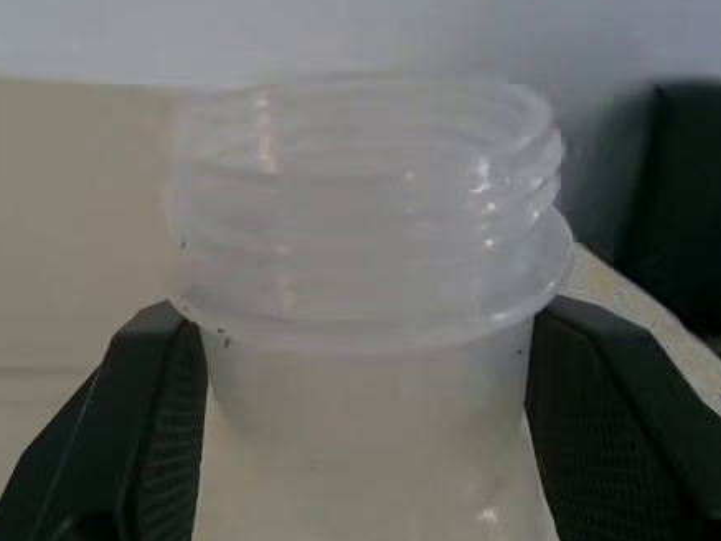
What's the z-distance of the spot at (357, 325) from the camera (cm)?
7.4 centimeters

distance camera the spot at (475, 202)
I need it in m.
0.078 meters

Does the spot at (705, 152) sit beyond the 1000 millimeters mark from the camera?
Nope

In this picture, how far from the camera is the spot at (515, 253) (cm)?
8.1 centimeters

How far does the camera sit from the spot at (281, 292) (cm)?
7.6 centimeters

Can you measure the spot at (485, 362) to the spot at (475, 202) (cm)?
2.0 centimeters

